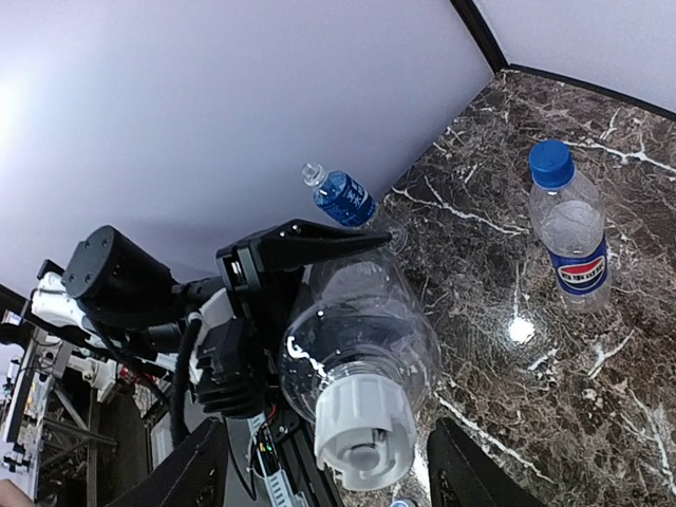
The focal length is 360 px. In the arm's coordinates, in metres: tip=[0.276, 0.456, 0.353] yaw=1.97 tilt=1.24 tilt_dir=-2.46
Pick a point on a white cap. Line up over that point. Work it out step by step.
White cap: at (364, 430)
Where the gripper would land: (337, 439)
Error right in the image ≈ 0.008 m
Error up in the image ≈ 0.002 m
Image right, in the arm's axes = (cos(yaw), sin(yaw)) = (cos(1.97), sin(1.97)) = (-0.389, 0.921)
Image up, in the arm's axes = (-sin(yaw), cos(yaw)) = (-0.921, -0.389)
Move = error right * image right + error up * image up = 0.008 * (-0.389, 0.921) + 0.002 * (-0.921, -0.389) = (-0.005, 0.007) m
New position = tip + move = (0.276, 0.456) + (-0.005, 0.007) = (0.271, 0.463) m
Distance to move = sqrt((-0.005)^2 + 0.007^2) = 0.009 m
Already lined up (within 0.02 m)? 0.009 < 0.02, so yes
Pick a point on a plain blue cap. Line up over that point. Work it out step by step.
Plain blue cap: at (552, 168)
Where the gripper would land: (337, 439)
Error right in the image ≈ 0.103 m
Error up in the image ≈ 0.146 m
Image right, in the arm's axes = (cos(yaw), sin(yaw)) = (cos(1.97), sin(1.97)) = (-0.389, 0.921)
Image up, in the arm's axes = (-sin(yaw), cos(yaw)) = (-0.921, -0.389)
Move = error right * image right + error up * image up = 0.103 * (-0.389, 0.921) + 0.146 * (-0.921, -0.389) = (-0.175, 0.038) m
New position = tip + move = (0.276, 0.456) + (-0.175, 0.038) = (0.101, 0.494) m
Distance to move = sqrt((-0.175)^2 + 0.038^2) = 0.179 m
Already lined up (within 0.02 m)? 0.179 >= 0.02, so no
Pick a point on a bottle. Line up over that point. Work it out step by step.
Bottle: at (566, 203)
Where the gripper would land: (337, 439)
Error right in the image ≈ 0.104 m
Error up in the image ≈ 0.141 m
Image right, in the arm's axes = (cos(yaw), sin(yaw)) = (cos(1.97), sin(1.97)) = (-0.389, 0.921)
Image up, in the arm's axes = (-sin(yaw), cos(yaw)) = (-0.921, -0.389)
Move = error right * image right + error up * image up = 0.104 * (-0.389, 0.921) + 0.141 * (-0.921, -0.389) = (-0.170, 0.041) m
New position = tip + move = (0.276, 0.456) + (-0.170, 0.041) = (0.106, 0.497) m
Distance to move = sqrt((-0.170)^2 + 0.041^2) = 0.175 m
Already lined up (within 0.02 m)? 0.175 >= 0.02, so no
